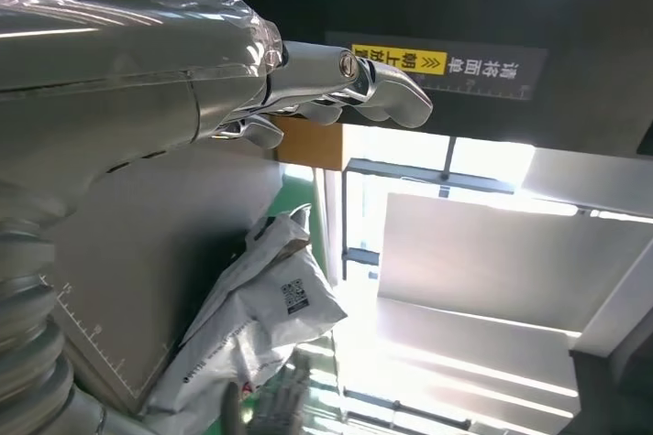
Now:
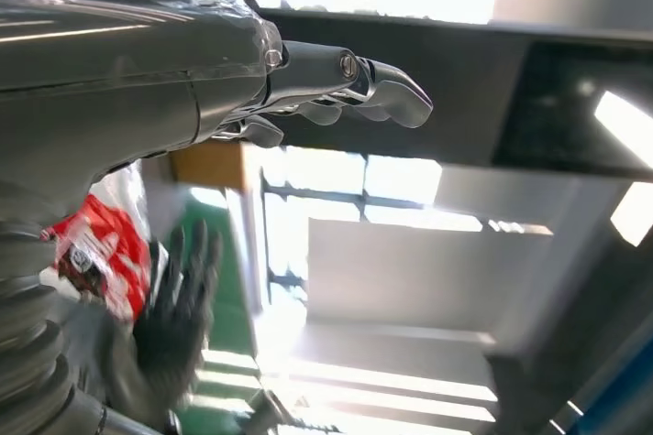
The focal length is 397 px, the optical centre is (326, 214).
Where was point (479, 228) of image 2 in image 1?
[572, 212]
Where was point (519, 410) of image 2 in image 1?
[603, 412]
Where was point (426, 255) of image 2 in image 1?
[510, 239]
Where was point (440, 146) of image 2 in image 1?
[575, 133]
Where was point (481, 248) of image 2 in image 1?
[573, 235]
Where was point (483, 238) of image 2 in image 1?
[577, 224]
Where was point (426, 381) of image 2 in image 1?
[501, 369]
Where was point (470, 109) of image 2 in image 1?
[620, 90]
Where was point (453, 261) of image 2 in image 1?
[540, 247]
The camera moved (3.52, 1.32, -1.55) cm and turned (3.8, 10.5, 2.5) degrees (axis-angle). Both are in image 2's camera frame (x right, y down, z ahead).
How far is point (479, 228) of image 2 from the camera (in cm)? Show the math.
Same point in image 1: (572, 212)
Lens distortion: small
With the camera's turn undone = (572, 212) rotated by (-3.8, -10.5, -2.5) degrees = (481, 229)
Parallax in x = 481 - 479 = 2 px, too small to triangulate
Estimated depth ≈ 310.5 cm
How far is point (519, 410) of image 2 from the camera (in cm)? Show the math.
Same point in image 1: (603, 412)
Lens distortion: small
With the camera's turn undone = (603, 412) rotated by (-3.8, -10.5, -2.5) degrees = (521, 413)
Parallax in y = 413 - 410 = 3 px, too small to triangulate
Estimated depth ≈ 361.5 cm
